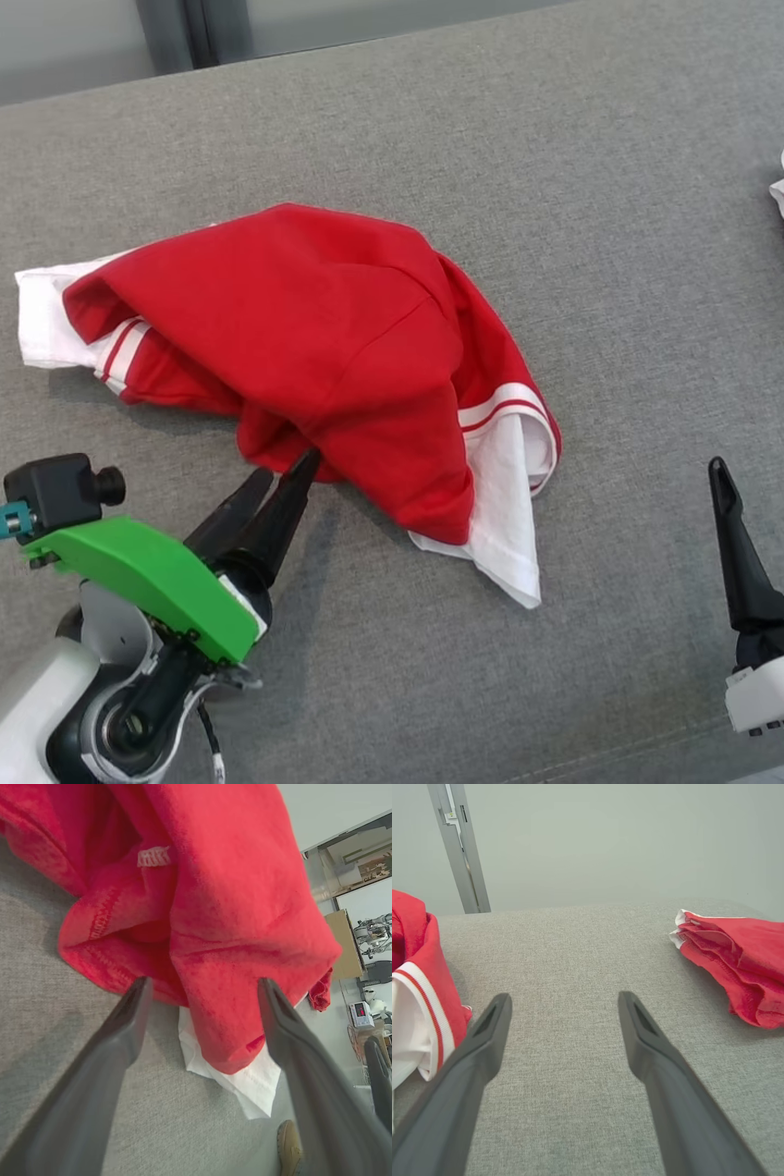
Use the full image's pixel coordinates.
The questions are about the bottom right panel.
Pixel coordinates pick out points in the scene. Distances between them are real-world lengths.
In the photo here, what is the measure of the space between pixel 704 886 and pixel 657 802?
0.267 m

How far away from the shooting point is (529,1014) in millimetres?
231

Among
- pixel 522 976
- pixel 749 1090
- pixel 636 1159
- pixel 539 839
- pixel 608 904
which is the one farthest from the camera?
pixel 539 839

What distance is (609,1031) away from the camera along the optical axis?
0.726ft

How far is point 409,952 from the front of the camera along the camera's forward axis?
18.5cm

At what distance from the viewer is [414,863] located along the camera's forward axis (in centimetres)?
62.6

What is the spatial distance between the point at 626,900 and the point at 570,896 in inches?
6.24

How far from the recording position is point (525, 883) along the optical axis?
710 mm

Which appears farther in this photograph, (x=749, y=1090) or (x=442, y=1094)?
(x=749, y=1090)

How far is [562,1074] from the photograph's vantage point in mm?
190

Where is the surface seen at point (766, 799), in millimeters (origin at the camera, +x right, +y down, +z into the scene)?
(428, -432, 672)

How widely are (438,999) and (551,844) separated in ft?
1.981

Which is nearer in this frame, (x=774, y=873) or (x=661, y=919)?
(x=661, y=919)

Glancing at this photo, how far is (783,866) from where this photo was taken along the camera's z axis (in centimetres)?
78.4

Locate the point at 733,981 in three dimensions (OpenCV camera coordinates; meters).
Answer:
(0.113, 0.002, 0.224)

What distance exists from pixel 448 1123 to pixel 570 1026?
0.167 m

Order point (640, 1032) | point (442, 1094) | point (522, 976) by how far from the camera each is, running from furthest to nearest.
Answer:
point (522, 976)
point (640, 1032)
point (442, 1094)

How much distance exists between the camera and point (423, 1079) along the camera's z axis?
178 millimetres

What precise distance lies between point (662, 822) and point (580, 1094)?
698 millimetres

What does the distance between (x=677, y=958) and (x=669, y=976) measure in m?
0.037

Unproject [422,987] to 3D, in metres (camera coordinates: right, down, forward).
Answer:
(-0.106, 0.005, 0.161)

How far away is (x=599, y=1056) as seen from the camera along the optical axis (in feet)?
0.667

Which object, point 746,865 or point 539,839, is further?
point 746,865
